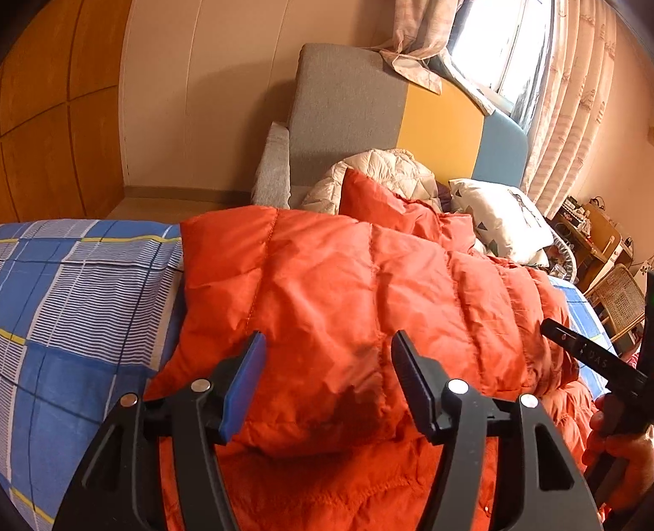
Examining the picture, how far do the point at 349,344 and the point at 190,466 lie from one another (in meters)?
0.10

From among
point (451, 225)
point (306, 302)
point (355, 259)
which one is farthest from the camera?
point (451, 225)

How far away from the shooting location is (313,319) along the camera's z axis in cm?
13.3

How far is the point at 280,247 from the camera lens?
6.49 inches

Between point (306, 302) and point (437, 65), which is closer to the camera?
point (306, 302)

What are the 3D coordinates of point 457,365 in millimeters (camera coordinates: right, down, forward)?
(81, 61, 137)

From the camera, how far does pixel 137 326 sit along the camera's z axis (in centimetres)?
17.2

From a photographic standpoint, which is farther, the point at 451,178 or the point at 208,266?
the point at 451,178

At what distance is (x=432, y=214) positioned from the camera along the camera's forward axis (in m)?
0.29

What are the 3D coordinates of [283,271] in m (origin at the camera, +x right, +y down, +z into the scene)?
(-0.025, 0.003, 0.151)

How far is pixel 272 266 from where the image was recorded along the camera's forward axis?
6.07 inches

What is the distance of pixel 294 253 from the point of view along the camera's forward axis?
0.530 feet

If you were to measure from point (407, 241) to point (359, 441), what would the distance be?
0.492ft

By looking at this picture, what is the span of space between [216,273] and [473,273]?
195 millimetres

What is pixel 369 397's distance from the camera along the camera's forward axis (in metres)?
0.11

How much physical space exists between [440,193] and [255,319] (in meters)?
0.87

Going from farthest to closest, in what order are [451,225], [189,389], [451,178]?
[451,178] > [451,225] > [189,389]

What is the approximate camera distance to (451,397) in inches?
2.59

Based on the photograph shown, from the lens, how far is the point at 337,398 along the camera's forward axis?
4.43 inches

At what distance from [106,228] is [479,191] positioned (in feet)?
2.97

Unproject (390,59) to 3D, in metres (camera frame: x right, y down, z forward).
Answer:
(0.224, -0.732, 0.689)

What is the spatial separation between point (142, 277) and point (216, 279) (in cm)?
13.1

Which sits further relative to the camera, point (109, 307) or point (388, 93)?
point (388, 93)
